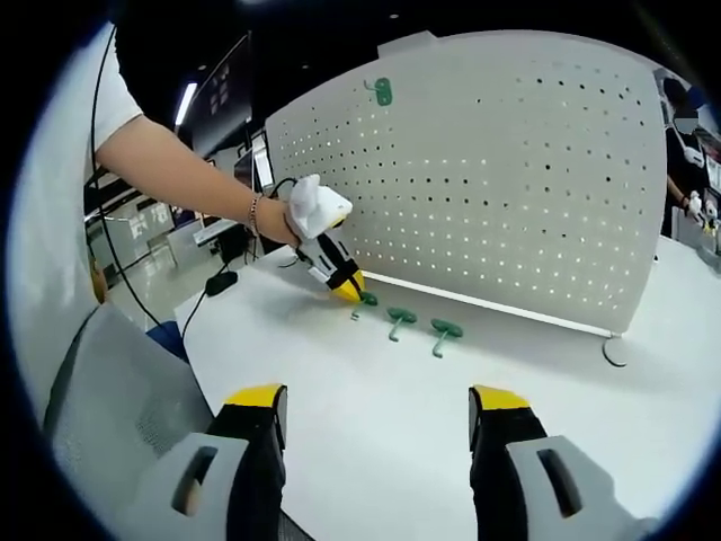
1. Next, the distance between the spot at (487, 428) and the mounted hook at (383, 92).
Options: 0.176 m | 0.370 m
0.370 m
2. Does the camera see the spot at (487, 428) from a shorter distance than the mounted hook at (383, 92)?
Options: Yes | No
Yes
3. Does the spot at (361, 308) appear closer to the camera than the spot at (456, 254) in this picture?
Options: No | Yes
No
